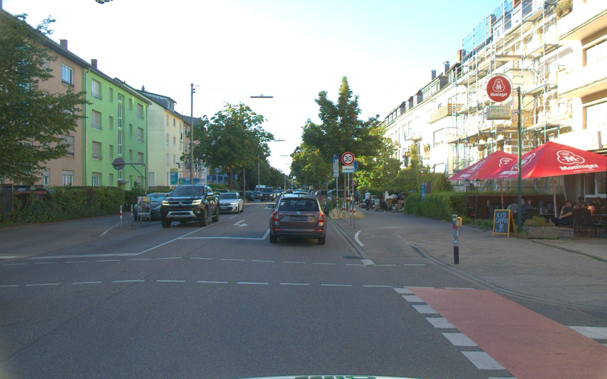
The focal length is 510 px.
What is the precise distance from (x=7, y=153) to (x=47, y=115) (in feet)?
9.05

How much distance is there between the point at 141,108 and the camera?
2436 inches

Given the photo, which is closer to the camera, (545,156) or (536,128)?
(545,156)

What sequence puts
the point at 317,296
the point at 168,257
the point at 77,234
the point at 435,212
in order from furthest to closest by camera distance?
the point at 435,212 > the point at 77,234 > the point at 168,257 > the point at 317,296

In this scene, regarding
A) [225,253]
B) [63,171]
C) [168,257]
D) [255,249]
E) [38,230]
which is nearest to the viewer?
[168,257]

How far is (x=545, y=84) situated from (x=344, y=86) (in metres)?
10.5

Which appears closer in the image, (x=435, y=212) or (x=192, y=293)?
(x=192, y=293)

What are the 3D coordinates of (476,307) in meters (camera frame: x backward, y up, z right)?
(-6.95, -1.57, 2.29)

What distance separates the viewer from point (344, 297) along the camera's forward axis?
7.46 m

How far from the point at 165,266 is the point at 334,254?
497 cm

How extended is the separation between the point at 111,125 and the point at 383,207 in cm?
3028

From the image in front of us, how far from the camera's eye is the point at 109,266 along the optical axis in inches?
412

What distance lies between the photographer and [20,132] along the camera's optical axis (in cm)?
1817

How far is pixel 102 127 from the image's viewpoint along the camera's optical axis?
160 feet

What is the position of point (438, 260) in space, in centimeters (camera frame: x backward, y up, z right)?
(-1243, -171, 316)

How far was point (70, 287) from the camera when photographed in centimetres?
804

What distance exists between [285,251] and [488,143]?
24474mm

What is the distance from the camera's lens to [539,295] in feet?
26.7

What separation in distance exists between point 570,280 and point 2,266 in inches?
370

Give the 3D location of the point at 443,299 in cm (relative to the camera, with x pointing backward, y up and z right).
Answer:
(-747, -158, 198)

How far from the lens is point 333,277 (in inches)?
368

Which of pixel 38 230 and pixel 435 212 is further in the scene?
pixel 435 212

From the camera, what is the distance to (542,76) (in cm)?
2980
